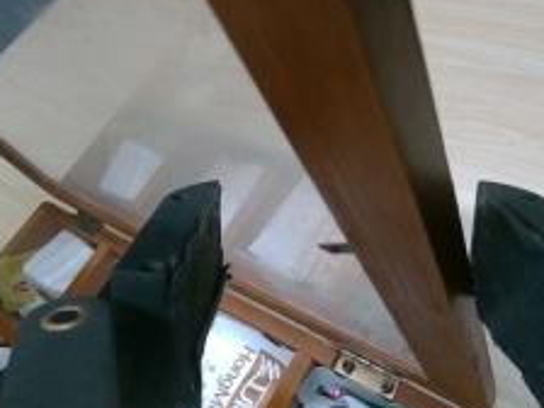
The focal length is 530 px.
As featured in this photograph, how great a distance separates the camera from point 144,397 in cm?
7.4

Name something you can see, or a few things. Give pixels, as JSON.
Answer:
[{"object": "rail", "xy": [321, 76]}]

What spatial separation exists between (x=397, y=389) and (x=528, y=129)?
16.9cm

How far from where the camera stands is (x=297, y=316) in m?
0.207

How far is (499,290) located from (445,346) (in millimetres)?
25

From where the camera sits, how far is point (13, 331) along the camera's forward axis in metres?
0.264

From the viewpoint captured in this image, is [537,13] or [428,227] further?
[537,13]

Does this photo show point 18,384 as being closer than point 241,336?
Yes

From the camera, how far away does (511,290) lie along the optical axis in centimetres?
8.1

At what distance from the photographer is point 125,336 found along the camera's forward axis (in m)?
0.072

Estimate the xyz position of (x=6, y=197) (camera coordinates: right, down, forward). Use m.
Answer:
(-0.203, -0.005, 0.415)

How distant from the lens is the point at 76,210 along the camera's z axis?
1.040 ft

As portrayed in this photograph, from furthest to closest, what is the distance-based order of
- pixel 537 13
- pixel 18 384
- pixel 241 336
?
1. pixel 537 13
2. pixel 241 336
3. pixel 18 384

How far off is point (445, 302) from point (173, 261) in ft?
0.140

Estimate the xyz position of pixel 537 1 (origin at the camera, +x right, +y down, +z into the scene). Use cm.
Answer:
(16.9, -12.9, 32.1)

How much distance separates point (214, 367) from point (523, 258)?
0.170 meters

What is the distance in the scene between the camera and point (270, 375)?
0.711 feet

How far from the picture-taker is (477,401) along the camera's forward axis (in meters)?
0.154
